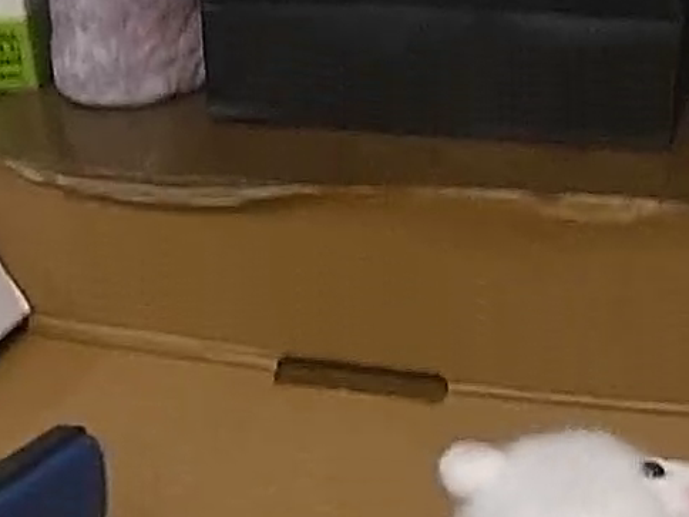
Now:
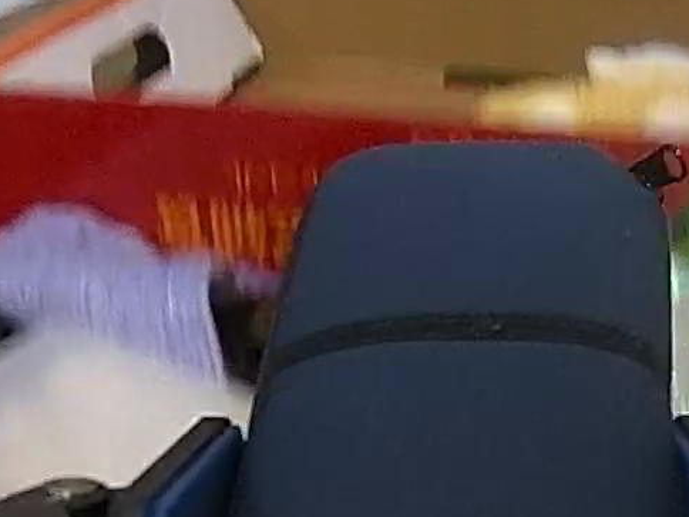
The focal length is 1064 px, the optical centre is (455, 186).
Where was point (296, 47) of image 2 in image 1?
[69, 311]
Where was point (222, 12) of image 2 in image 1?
out of view
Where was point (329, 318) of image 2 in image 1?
out of view
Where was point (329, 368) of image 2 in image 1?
out of view
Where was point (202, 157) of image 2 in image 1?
out of view
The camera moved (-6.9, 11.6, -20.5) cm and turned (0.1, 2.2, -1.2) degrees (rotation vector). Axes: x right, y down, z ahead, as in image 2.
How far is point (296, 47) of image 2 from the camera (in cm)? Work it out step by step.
Same point in image 1: (69, 311)
Lens distortion: too large to triangulate
Depth: about 57.0 cm
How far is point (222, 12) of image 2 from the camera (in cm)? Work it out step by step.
Same point in image 1: out of view, so can't triangulate
Depth: about 55.4 cm
